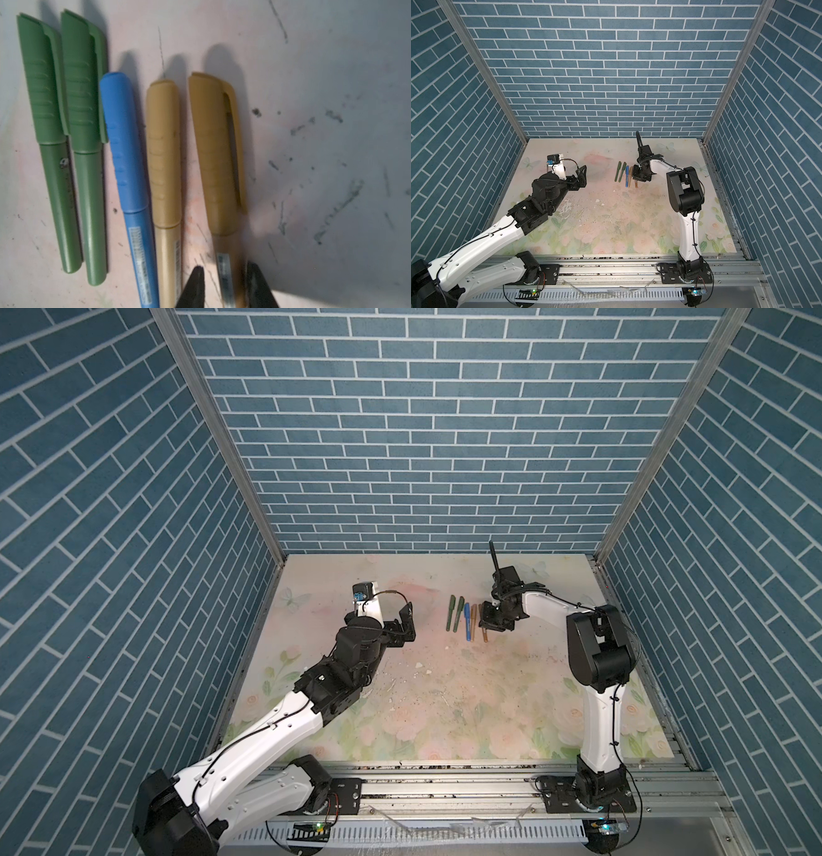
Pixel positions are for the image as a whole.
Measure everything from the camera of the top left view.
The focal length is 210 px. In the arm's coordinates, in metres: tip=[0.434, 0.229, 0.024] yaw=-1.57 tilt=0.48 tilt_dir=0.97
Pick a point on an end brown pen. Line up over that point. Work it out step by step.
End brown pen: pixel (219, 154)
Where the gripper would land: (220, 276)
Error right in the image ≈ 0.002 m
Error up in the image ≈ 0.054 m
Image right, in the arm's axes = (cos(yaw), sin(yaw)) = (cos(-1.57), sin(-1.57)) = (0.001, -1.000)
Image up, in the arm's axes = (-sin(yaw), cos(yaw)) = (1.000, 0.001)
Move = error right × image right + error up × image up = 0.002 × (0.001, -1.000) + 0.054 × (1.000, 0.001) = (0.054, -0.002) m
Target = tip + move = (0.434, 0.229) + (0.054, -0.002) = (0.488, 0.227) m
Length of the move = √(0.054² + (-0.002)²) = 0.054 m
Lined up before the move (within 0.02 m)? 0.054 ≥ 0.02, so no
